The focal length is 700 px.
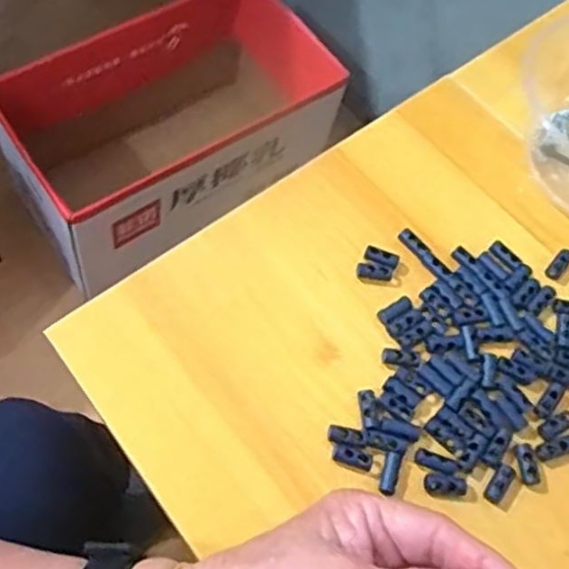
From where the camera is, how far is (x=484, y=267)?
0.380 meters

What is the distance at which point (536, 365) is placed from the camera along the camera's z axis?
1.183ft

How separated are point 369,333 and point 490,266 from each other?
3.02 inches

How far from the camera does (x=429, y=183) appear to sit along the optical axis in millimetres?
398

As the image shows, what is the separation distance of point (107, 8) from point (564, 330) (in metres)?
0.996

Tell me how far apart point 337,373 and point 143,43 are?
0.607m

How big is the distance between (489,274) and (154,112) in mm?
678

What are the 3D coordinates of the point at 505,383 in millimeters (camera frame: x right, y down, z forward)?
(106, 47, 355)

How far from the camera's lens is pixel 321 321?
0.362m

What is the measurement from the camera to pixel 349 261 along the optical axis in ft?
1.227

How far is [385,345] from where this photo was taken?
1.171 ft

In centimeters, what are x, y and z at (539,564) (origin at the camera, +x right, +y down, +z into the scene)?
(10.9, 12.0, 32.4)

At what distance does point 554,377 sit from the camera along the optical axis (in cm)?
35.9

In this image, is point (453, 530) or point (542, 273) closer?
point (453, 530)

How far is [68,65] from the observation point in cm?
76.8

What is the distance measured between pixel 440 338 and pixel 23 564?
216 mm

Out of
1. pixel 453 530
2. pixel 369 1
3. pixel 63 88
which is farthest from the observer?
pixel 369 1

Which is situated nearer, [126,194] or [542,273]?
[542,273]

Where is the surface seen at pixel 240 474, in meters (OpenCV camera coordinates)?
(-0.021, 0.087, 0.327)

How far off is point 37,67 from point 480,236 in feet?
1.839

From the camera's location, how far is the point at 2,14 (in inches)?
42.09

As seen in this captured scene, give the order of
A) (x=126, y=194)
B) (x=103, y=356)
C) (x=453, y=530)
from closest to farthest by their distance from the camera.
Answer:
(x=453, y=530) < (x=103, y=356) < (x=126, y=194)

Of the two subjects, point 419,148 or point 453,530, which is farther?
point 419,148
